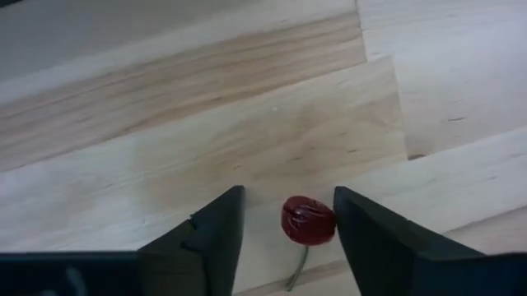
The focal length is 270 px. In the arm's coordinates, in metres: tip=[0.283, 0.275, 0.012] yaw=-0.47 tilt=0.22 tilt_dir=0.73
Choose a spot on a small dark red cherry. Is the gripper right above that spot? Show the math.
Small dark red cherry: at (309, 221)
Where the gripper would land: (290, 196)
Offset right in the picture ≈ 0.005 m
Offset up in the picture ≈ -0.004 m
Picture right, in the arm's axes = (cos(yaw), sin(yaw)) = (cos(-0.47), sin(-0.47)) = (0.892, -0.453)
Picture up, in the arm's axes = (-sin(yaw), cos(yaw)) = (0.453, 0.892)
Move = offset right · picture right + offset up · picture up = 0.005 · (0.892, -0.453) + (-0.004) · (0.453, 0.892) = (0.003, -0.006) m
New position = tip + move = (0.283, 0.275) + (0.003, -0.006) = (0.286, 0.269) m
Distance to move = √(0.003² + (-0.006)²) = 0.007 m
Lined up (within 0.02 m)? 0.007 < 0.02, so yes
